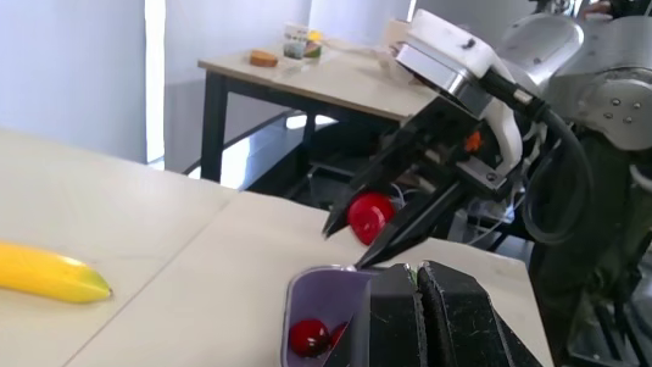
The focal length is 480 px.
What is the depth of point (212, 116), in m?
1.145
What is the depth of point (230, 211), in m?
0.581
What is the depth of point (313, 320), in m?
0.375
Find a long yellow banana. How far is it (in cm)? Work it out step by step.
Location: (48, 273)
Edges: (40, 294), (48, 251)
Span in pixels = sqrt((48 - 40)^2 + (294 - 251)^2) = 44 px
Physical span ≈ 3.6 cm
Depth = focal length * physical span / span in pixels = 480 * 3.6 / 44 = 39.3 cm
